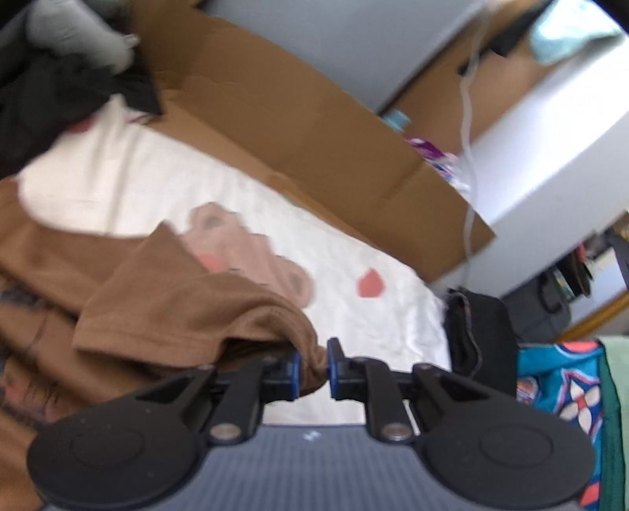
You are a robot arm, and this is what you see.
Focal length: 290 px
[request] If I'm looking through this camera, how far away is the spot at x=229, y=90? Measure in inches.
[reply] Maybe 19.1 in.
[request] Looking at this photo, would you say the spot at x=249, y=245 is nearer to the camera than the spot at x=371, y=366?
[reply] Nope
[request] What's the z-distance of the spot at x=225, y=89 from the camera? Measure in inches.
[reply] The spot at x=225, y=89 sits about 19.0 in away.
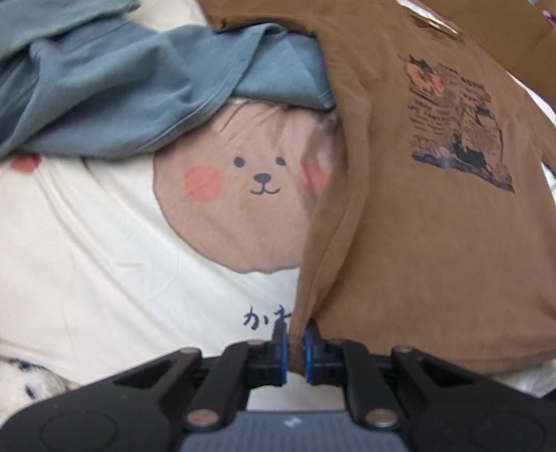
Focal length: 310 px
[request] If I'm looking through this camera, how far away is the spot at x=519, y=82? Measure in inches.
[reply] Maybe 21.1 in.
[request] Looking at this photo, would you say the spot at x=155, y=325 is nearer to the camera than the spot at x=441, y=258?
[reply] Yep
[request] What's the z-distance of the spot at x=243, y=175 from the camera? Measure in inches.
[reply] The spot at x=243, y=175 sits about 11.1 in away.
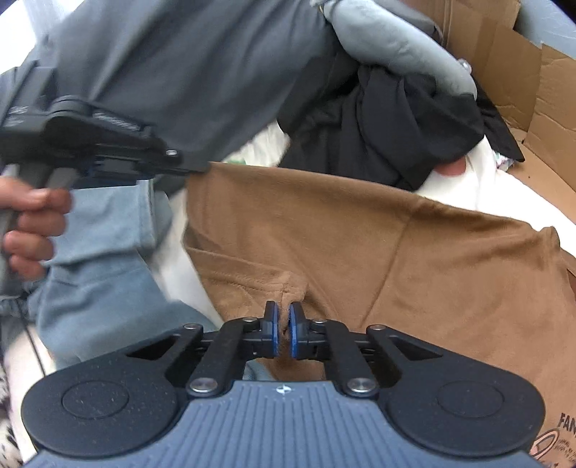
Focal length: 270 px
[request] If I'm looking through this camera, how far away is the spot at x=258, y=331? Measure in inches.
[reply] Maybe 3.8 in.
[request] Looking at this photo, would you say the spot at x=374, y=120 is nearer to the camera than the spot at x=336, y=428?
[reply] Nope
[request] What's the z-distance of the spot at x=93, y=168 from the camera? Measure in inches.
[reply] The spot at x=93, y=168 sits about 6.5 in away.
